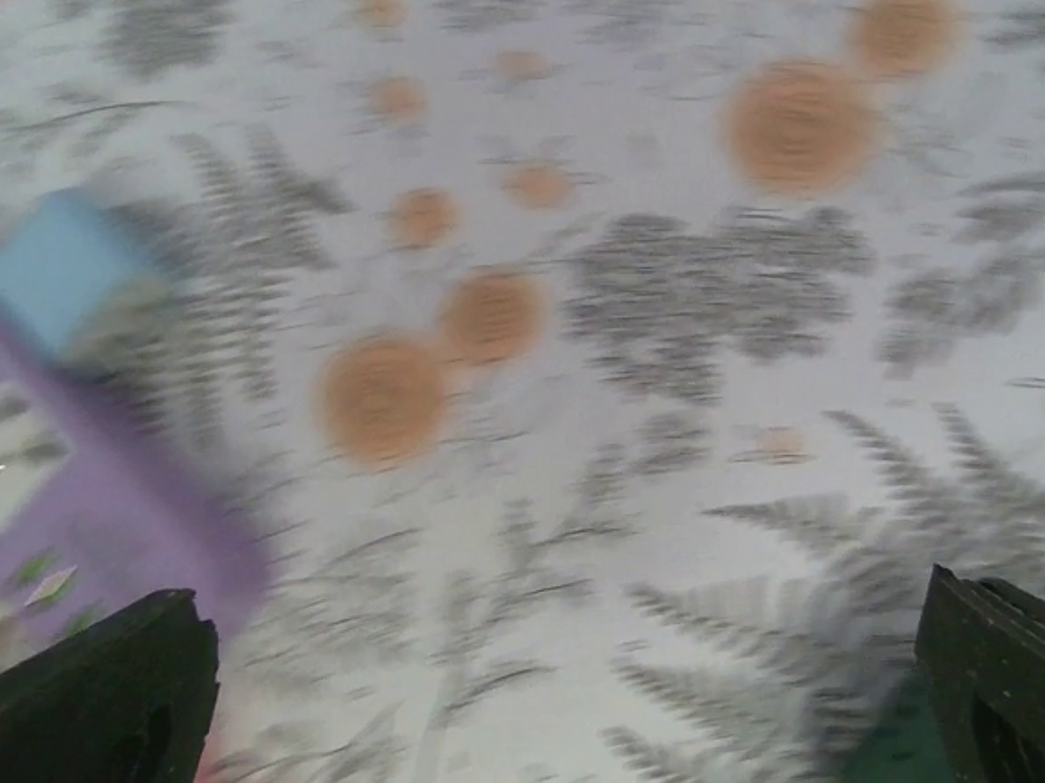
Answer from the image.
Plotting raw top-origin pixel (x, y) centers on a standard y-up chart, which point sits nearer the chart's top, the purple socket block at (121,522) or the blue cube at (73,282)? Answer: the purple socket block
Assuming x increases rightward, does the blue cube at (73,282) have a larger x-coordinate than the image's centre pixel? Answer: no
